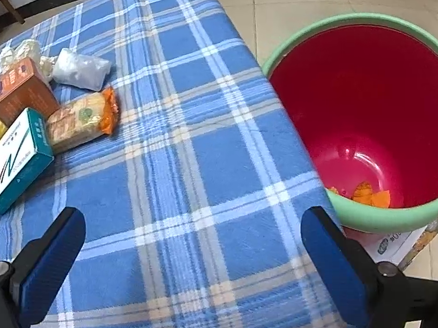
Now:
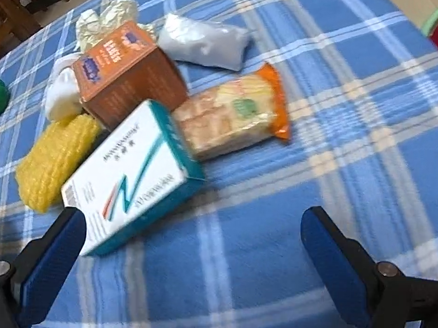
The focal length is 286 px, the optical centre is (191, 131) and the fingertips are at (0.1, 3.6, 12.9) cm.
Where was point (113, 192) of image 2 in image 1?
[4, 165]
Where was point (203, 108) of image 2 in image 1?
[63, 115]
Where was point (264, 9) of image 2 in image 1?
[131, 45]
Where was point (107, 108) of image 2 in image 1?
[5, 113]
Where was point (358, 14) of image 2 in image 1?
[199, 44]
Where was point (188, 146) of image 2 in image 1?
[48, 137]
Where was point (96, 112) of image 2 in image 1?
out of view
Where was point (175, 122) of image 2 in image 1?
[46, 123]
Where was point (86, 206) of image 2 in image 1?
out of view
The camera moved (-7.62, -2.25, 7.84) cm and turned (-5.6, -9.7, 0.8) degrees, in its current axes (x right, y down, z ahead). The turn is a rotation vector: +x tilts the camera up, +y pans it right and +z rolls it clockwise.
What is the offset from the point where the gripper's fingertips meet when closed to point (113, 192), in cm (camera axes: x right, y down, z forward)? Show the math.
Match in image 1: (4, 165)
Lens distortion: too large to triangulate
Depth by eye ≈ 14.2 cm
Right of the camera ≈ -4.1 cm
Down from the camera ≈ 3.2 cm
Offset = (right, down, depth) − fingertips = (-4.1, 3.2, 14.2) − (0.1, 3.6, 12.9) = (-4.2, -0.4, 1.3) cm
If I closed now, would that point be between the fingertips? maybe
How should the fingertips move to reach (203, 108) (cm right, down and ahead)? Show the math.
Match in image 1: (63, 115)
Lens distortion: too large to triangulate
Depth by eye ≈ 16.1 cm
Right of the camera = (x − centre x) × depth ÷ focal length = (203 − 191) × 16.1 ÷ 286 = 0.7 cm
Down from the camera = (y − centre y) × depth ÷ focal length = (108 − 131) × 16.1 ÷ 286 = -1.3 cm
Offset = (right, down, depth) − fingertips = (0.7, -1.3, 16.1) − (0.1, 3.6, 12.9) = (0.6, -4.9, 3.2) cm
If I closed now, would that point be between the fingertips? no
